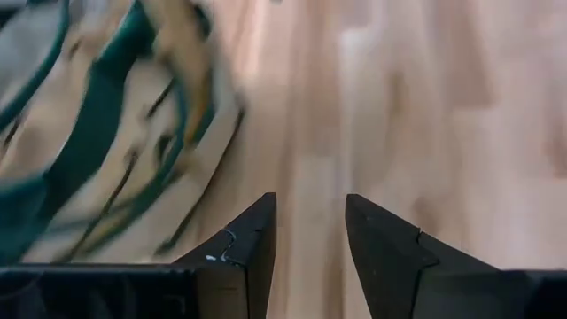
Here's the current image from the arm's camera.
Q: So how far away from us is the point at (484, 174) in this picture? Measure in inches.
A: around 9.0 in
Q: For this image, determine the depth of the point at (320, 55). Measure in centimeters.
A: around 29.7 cm
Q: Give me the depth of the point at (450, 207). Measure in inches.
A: around 8.9 in
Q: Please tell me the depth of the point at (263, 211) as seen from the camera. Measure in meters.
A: around 0.088 m
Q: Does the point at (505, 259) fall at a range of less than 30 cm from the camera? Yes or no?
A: yes
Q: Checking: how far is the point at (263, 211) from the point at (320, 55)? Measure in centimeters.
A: around 24.7 cm
